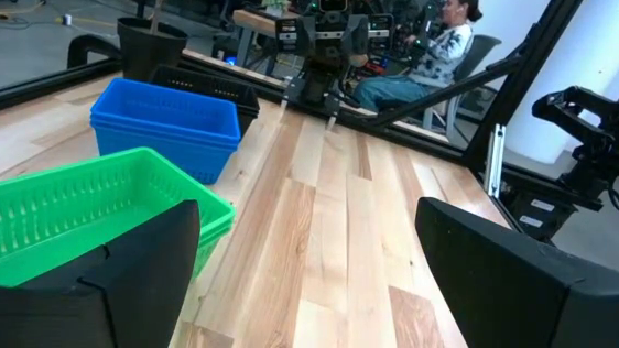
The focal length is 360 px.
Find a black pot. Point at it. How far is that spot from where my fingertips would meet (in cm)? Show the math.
Where the fingertips would meet: pixel (308, 215), depth: about 11.0 cm
Black pot: pixel (151, 50), depth: about 59.1 cm
Ahead = object depth - fingertip depth = 59.1 - 11.0 = 48.1 cm
Right of the fingertips: about -21.6 cm
Down from the fingertips: about -19.1 cm
Total distance = sqrt(ahead^2 + right^2 + down^2) = sqrt(48.1^2 + (-21.6)^2 + (-19.1)^2) = 56.1 cm
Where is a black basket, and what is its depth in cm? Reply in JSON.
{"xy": [170, 77], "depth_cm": 56.5}
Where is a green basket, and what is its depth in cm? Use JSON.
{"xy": [15, 226], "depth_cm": 25.5}
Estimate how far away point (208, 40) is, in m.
4.182
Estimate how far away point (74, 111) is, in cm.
48.3
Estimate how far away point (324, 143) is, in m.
0.646
